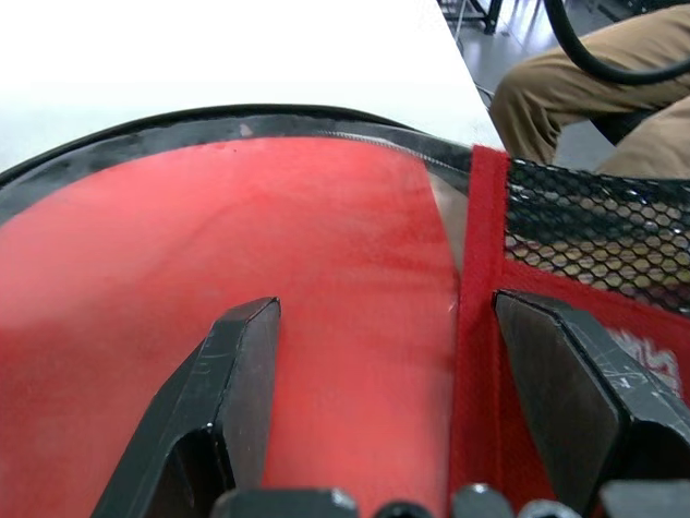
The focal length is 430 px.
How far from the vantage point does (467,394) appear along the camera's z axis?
0.325ft

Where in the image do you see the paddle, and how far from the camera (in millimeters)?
(269,280), 121 millimeters

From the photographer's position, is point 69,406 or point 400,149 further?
point 400,149

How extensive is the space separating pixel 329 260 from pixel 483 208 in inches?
1.91

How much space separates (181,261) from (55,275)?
34 mm

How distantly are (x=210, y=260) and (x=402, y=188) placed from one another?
2.55 inches

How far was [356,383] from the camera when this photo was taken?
102 millimetres

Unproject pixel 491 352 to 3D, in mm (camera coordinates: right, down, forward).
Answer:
(36, 23, 104)

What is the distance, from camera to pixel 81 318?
109 millimetres

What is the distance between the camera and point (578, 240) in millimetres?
124

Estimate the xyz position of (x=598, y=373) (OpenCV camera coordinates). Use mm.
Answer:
(40, 18, 66)

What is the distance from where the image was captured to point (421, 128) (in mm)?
181

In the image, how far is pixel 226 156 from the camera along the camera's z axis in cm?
15.2

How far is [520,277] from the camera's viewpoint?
0.118 metres

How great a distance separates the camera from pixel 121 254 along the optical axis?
0.122 m

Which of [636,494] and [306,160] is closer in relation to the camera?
[636,494]

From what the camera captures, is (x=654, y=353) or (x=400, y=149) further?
(x=400, y=149)

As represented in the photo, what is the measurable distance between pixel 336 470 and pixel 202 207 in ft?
0.289
